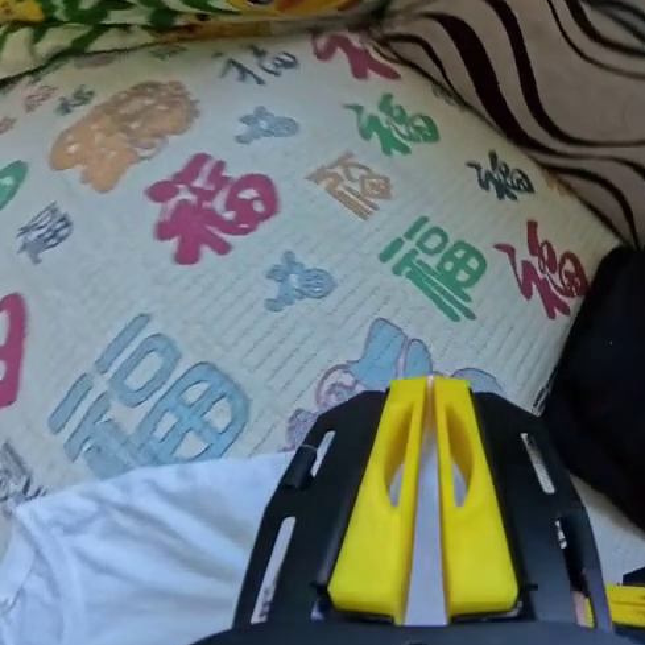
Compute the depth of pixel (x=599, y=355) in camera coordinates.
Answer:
10.2 inches.
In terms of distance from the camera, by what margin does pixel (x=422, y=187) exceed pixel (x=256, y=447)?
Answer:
4.6 inches.
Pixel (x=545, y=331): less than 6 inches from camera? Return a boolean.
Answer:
False
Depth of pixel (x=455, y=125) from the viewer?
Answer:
17.6 inches.
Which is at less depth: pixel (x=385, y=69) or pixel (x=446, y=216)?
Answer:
Pixel (x=446, y=216).
